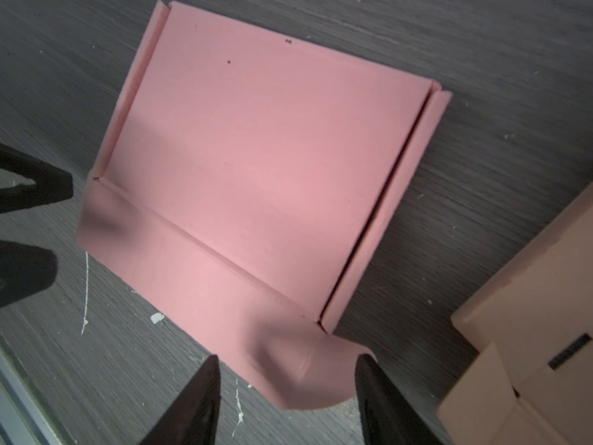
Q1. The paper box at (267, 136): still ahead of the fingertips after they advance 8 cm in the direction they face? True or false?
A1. false

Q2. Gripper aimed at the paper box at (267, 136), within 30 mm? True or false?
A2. false

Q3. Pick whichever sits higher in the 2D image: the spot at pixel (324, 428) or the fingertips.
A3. the fingertips

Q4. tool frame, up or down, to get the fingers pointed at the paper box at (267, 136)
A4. up

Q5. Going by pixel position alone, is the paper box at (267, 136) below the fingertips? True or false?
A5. false

